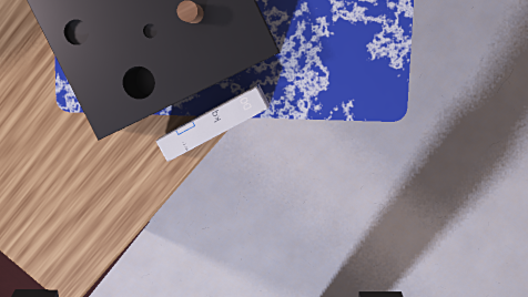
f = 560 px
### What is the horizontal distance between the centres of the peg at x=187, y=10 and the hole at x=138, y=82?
5.4 cm.

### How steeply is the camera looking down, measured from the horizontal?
80 deg.

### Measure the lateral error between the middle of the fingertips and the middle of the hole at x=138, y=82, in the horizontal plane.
8.7 cm.

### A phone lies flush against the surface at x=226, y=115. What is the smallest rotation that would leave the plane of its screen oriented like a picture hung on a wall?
90 deg.

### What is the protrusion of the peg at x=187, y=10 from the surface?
2.2 cm.

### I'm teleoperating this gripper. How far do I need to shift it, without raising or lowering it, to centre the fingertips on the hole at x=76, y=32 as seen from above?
13.6 cm.

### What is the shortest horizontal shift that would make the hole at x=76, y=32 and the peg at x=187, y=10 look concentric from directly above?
7.4 cm.

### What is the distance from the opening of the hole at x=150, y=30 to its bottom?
0.4 cm.

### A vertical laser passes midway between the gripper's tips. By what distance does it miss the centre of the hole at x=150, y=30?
10.3 cm.

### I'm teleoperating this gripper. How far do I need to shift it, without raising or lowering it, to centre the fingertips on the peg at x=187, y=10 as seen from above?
9.9 cm.

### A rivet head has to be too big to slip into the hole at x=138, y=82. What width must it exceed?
2.0 cm.

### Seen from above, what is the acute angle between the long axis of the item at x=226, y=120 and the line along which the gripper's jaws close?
29 deg.

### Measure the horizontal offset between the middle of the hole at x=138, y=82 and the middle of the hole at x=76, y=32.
4.9 cm.

